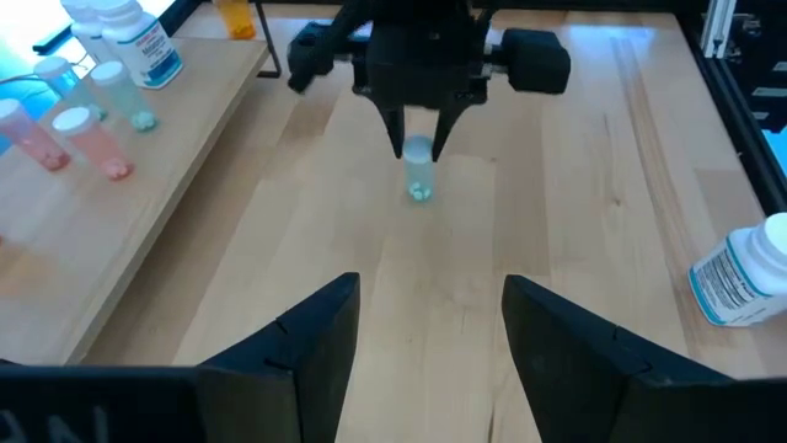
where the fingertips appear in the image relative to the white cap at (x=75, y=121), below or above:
below
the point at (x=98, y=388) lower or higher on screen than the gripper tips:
lower
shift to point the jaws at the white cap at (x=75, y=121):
262 mm to the left and 27 mm up
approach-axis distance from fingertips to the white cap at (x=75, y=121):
219 mm
